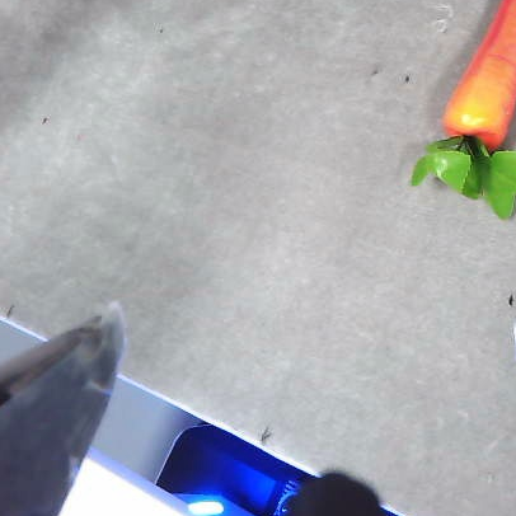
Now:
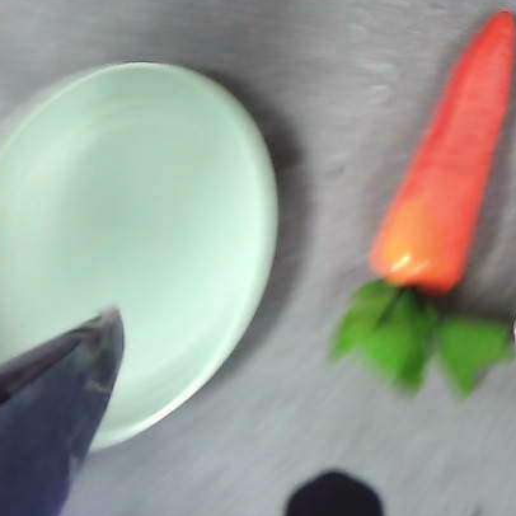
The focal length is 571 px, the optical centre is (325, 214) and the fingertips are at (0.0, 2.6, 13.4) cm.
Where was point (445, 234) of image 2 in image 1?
[496, 102]
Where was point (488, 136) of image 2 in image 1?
out of view
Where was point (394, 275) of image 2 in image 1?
[459, 128]
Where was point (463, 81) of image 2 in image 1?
[506, 10]
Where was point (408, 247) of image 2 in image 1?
[469, 110]
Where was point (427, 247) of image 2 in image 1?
[483, 109]
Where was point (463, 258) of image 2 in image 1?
[508, 121]
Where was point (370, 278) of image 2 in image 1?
[437, 140]
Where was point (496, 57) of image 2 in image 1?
out of view
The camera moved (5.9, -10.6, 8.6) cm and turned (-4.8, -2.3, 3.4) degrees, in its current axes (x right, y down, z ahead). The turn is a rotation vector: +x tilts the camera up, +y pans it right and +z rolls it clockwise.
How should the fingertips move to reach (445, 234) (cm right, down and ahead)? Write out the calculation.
Match in image 1: (496, 102)
Lens distortion: small
With the camera's turn undone = (496, 102) rotated by (4.8, 2.3, -3.4) degrees = (517, 39)
Shift in y = 39 − 234 = -195 px
Pixels from centre = 39 − 214 = -175 px
Depth = (focal length × move down − pixels from centre × move ahead) / shift = (571 × (-10.6) − (-175) × 8.6) / (-195) = (-6052.6 − (-1505)) / (-195) = -4547.6 / (-195) = 23.3 cm
Right of the camera = (x − centre x) × depth / focal length = (445 − 325) × 23.3 / 571 = 4.9 cm
Down from the camera = (y − centre y) × depth / focal length = (234 − 214) × 23.3 / 571 = 0.8 cm
Offset = (right, down, depth) − fingertips = (4.9, 0.8, 23.3) − (0.0, 2.6, 13.4) = (4.9, -1.8, 9.9) cm
Between the fingers? no
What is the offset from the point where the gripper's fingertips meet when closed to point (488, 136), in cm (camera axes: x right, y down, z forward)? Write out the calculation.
Match in image 1: out of view, so can't triangulate
Estimated depth ≈ 25.3 cm
Right of the camera = (x − centre x) × depth / focal length = (488 − 325) × 25.3 / 571 = 7.2 cm
Down from the camera = (y − centre y) × depth / focal length = (136 − 214) × 25.3 / 571 = -3.5 cm
Offset = (right, down, depth) − fingertips = (7.2, -3.5, 25.3) − (0.0, 2.6, 13.4) = (7.2, -6.1, 11.9) cm
Between the fingers? no
